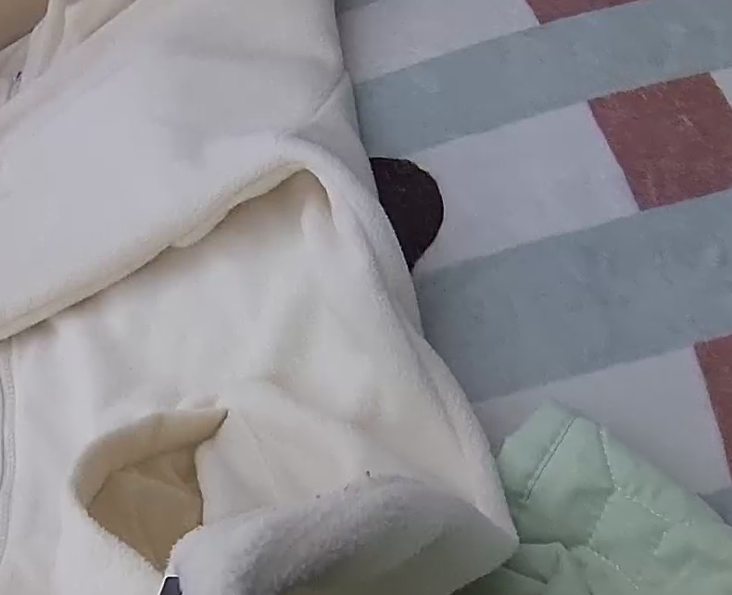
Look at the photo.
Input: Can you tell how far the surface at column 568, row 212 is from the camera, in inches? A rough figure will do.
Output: 11 inches
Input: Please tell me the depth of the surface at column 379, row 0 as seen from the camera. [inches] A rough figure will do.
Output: 15 inches
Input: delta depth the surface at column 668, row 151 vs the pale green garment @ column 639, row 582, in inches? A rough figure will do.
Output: 3 inches
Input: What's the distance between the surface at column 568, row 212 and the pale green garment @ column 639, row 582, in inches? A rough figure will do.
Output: 6 inches
